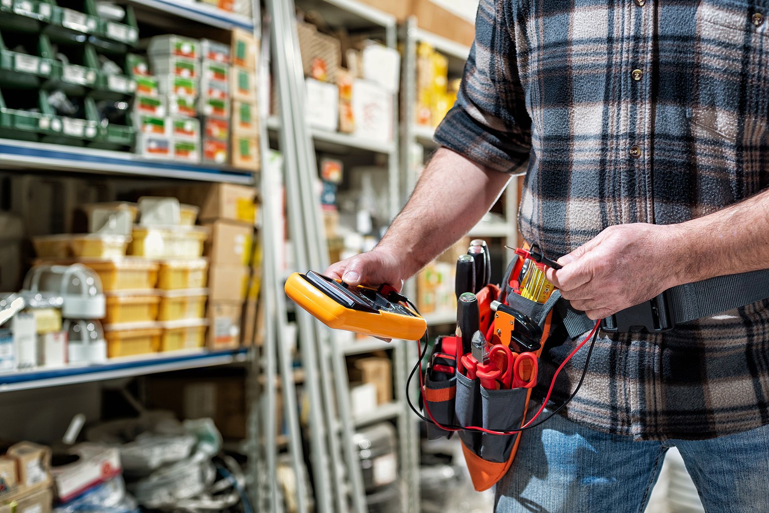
Input: Tell me the distance from the viewpoint to the yellow multimeter at column 355, row 308. Give it in m.
Output: 1.069 m, roughly.
Input: How far does the spot at pixel column 572, row 38 lie from the point of view of this shot? Give it in m.
Output: Roughly 1.180 m from the viewpoint.
Input: how far is the orange tool pouch at column 480, row 399 from the yellow multimeter at column 355, row 308 in real life
Give it in m.
Output: Roughly 0.233 m.
Input: Estimate the distance that separates the plastic belt buckle at column 643, row 317 and the spot at pixel column 572, row 38. Give it in m.
Output: Roughly 0.355 m.
Input: Which is more close to camera, the yellow plastic container at column 81, row 245 or the orange tool pouch at column 480, row 399?
Output: It's the orange tool pouch.
Input: Compare the depth of the plastic belt buckle at column 643, row 317 and the spot at pixel column 340, row 81. Which is farther?
Output: Probably the spot at pixel column 340, row 81.
Input: Camera-to-spot at pixel column 196, row 357 range? Give it in m.
Output: Estimated at 2.299 m.
